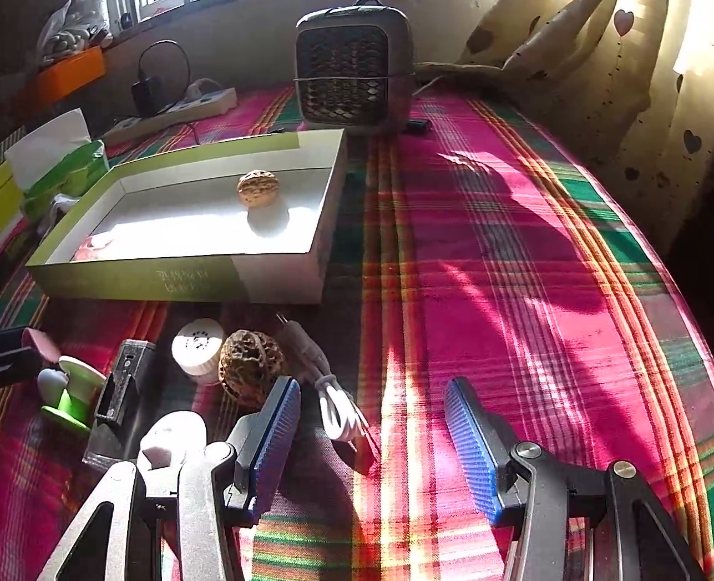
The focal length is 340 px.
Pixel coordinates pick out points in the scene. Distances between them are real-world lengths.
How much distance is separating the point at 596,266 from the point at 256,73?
649 mm

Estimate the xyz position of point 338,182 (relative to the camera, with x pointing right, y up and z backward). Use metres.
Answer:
(-0.013, 0.072, -0.219)

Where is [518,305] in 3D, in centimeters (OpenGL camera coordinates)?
(8.4, -0.8, -16.4)

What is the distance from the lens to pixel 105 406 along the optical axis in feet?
0.377

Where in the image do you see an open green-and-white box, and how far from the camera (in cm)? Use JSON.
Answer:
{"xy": [283, 276], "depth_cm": 15.7}

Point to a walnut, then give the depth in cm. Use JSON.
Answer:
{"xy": [258, 188], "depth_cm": 22.3}

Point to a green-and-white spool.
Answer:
(75, 387)

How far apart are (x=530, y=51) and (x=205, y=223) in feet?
1.568

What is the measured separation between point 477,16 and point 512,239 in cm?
54.1

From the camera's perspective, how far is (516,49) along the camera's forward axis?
0.365m

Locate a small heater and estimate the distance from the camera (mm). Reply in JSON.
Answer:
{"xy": [353, 65], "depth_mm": 255}

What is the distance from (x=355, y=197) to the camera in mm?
240

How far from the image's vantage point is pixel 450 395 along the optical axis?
0.109m

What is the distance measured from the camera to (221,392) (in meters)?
0.142

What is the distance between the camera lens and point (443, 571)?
8.5 cm

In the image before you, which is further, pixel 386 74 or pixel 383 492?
pixel 386 74

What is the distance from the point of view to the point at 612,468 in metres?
0.058

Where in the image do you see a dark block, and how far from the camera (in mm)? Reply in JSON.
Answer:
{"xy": [120, 392], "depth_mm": 121}

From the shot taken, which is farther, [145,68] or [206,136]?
[145,68]

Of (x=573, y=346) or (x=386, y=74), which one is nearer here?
(x=573, y=346)

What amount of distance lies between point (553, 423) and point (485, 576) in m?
0.070

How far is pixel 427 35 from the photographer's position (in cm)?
48.4

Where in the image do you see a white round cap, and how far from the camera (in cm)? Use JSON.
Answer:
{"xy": [198, 348], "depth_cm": 13.8}
